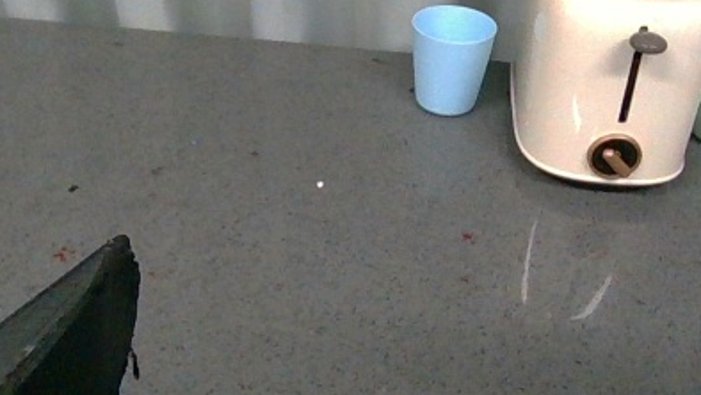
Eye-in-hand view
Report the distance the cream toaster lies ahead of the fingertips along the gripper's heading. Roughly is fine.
Approx. 0.37 m
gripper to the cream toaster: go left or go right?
Right
